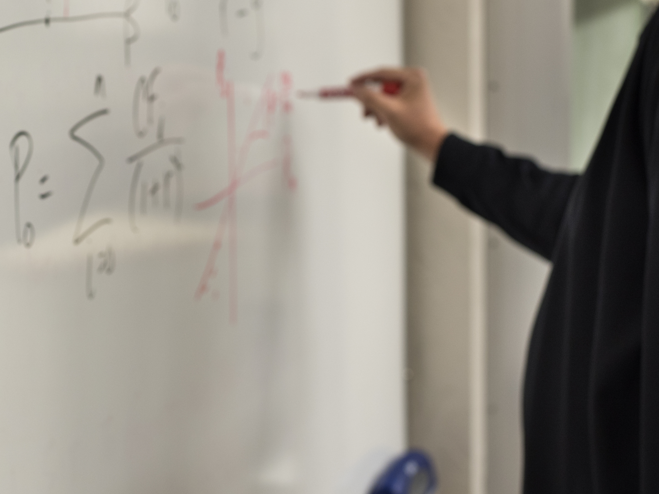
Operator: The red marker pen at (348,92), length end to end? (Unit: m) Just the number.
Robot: 0.12
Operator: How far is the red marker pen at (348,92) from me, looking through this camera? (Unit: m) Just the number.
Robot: 1.92
